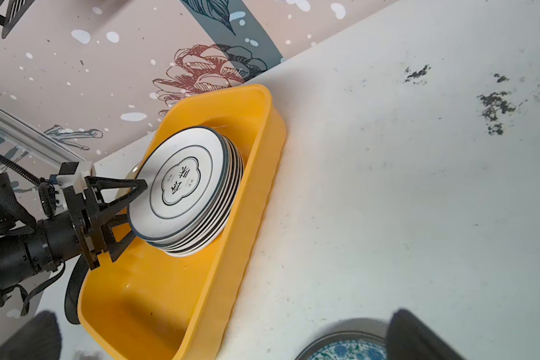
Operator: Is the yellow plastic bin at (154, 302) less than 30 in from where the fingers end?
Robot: Yes.
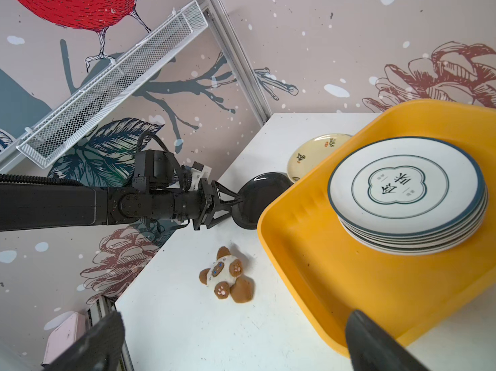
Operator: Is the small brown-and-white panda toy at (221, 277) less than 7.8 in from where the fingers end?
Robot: No.
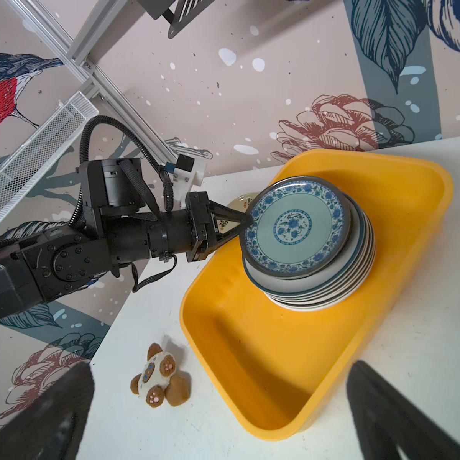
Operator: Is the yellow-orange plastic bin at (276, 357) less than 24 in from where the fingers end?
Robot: Yes.
